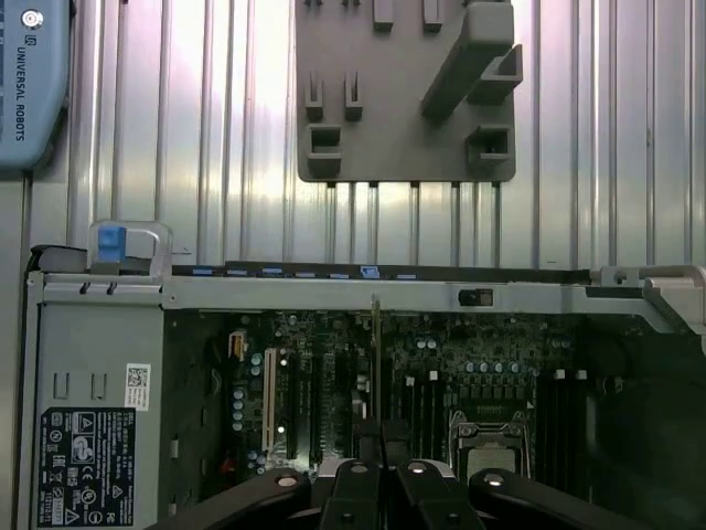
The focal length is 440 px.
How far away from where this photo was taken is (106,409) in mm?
236

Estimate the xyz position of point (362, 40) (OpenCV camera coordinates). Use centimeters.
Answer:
(1.1, -21.9, 41.1)

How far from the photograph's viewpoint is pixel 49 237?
0.39 m

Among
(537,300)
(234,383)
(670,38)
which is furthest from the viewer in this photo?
(670,38)

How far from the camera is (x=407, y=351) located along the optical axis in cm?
39.3

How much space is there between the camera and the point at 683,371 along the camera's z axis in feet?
0.94

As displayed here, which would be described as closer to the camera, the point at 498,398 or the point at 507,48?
the point at 507,48

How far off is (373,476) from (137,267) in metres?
0.20

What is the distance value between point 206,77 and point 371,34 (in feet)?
0.53

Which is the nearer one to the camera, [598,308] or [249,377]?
[598,308]

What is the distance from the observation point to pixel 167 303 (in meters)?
0.23

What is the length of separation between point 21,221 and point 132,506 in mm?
295

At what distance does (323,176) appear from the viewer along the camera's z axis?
406mm

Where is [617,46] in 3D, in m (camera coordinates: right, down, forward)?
(0.267, -0.226, 0.434)

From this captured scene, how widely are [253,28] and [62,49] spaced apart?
0.17 metres

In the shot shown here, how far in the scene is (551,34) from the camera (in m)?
0.43

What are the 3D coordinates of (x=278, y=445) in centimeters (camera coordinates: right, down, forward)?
(-6.3, 15.2, 38.1)

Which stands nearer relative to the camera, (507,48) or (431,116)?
(507,48)

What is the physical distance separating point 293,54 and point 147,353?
0.31 meters

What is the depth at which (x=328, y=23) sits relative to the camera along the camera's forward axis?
1.344 ft

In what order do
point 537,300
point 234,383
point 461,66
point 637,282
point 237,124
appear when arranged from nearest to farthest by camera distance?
point 537,300 < point 637,282 < point 461,66 < point 234,383 < point 237,124

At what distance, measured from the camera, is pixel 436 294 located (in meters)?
0.24

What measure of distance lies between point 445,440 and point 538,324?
136mm
